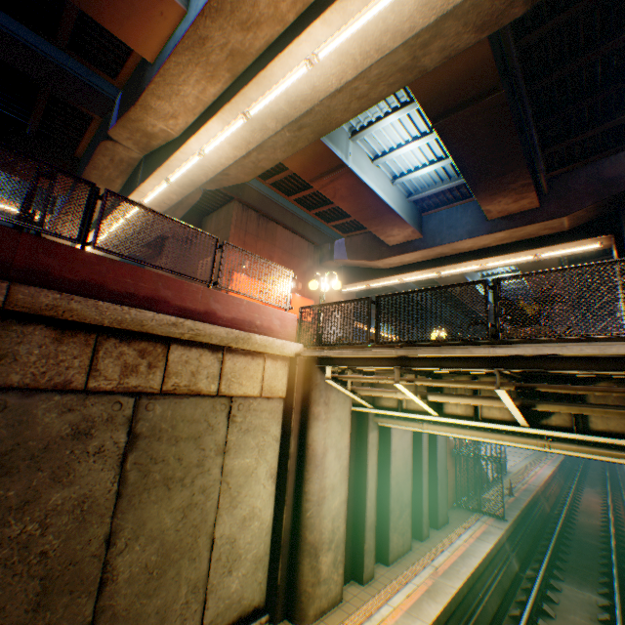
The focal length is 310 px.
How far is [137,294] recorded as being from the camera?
19.4 ft

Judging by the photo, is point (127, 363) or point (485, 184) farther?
point (485, 184)

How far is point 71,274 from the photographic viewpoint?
5180mm

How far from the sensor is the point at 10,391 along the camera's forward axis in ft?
14.4

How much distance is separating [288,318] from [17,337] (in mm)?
5613

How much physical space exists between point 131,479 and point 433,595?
8.46 metres

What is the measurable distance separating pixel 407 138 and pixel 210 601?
15673mm

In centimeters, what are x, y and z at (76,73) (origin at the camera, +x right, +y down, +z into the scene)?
(-945, -956, 1252)

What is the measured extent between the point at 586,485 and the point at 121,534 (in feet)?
116

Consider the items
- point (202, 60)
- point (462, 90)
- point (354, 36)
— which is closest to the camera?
point (354, 36)

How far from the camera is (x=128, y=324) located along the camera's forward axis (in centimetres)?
541

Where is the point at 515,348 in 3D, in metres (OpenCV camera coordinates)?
(3.40, 0.60, 5.24)

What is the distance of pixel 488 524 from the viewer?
1337 cm

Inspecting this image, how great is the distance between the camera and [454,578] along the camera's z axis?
9.23 meters

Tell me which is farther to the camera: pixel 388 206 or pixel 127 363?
pixel 388 206

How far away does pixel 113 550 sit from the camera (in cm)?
510

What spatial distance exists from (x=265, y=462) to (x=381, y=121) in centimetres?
1227

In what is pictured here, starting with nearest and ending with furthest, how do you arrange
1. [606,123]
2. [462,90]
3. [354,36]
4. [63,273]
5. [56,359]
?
[56,359]
[63,273]
[354,36]
[462,90]
[606,123]

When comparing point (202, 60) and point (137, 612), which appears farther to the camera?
point (202, 60)

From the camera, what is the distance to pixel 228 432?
22.5 feet

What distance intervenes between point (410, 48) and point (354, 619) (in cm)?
1338

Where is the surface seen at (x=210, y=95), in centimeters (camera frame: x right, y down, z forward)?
(-292, -621, 894)

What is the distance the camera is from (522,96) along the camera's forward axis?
9680mm
